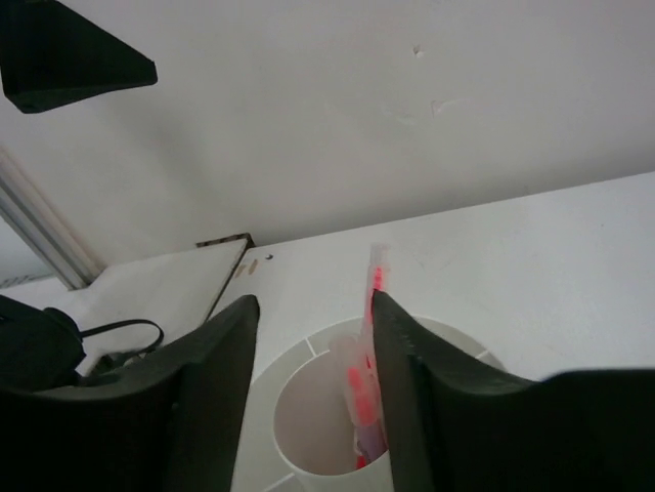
<question>Which of the point at (x=305, y=125) and the point at (x=453, y=23) is at the front, depth-wise?</question>
<answer>the point at (x=453, y=23)</answer>
<question>Is the camera closer to the point at (x=334, y=97) than to the point at (x=42, y=221)?</question>
<answer>yes</answer>
<question>how much deeper in the frame is the point at (x=93, y=257) than the point at (x=373, y=178)</question>
<answer>0.160 meters</answer>
